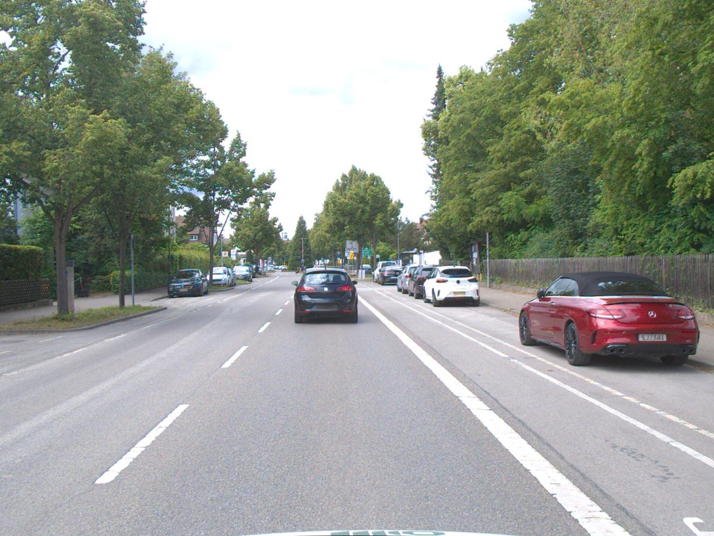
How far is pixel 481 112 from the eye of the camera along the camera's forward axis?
38010 mm

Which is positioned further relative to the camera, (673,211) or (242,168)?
(242,168)

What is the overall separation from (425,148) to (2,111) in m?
42.5

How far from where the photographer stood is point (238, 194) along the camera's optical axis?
5211cm

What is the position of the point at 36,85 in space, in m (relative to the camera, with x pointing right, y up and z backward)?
(-9.06, 4.93, -20.29)

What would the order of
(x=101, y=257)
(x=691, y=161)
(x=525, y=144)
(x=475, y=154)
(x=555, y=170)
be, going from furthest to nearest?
1. (x=101, y=257)
2. (x=475, y=154)
3. (x=525, y=144)
4. (x=555, y=170)
5. (x=691, y=161)

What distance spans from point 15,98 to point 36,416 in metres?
14.4

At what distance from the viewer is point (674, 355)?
1148 centimetres

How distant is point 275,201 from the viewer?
162 ft

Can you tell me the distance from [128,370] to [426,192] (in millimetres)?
40565

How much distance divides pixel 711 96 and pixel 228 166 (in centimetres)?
3384

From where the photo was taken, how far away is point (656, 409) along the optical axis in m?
7.85

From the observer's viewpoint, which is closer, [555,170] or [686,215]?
[686,215]

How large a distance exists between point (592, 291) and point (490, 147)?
107ft

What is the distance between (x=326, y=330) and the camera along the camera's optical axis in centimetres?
1720

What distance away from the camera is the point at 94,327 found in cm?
1928

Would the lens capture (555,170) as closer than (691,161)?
No

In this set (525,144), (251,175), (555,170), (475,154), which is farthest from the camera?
(251,175)

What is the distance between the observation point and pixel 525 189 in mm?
34222

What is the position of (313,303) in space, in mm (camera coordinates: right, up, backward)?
(-1123, -883, -18559)

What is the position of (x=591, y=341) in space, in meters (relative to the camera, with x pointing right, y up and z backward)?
(3.53, -1.06, -10.91)

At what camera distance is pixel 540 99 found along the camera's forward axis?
19.9m

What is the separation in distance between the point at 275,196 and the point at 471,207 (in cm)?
1542
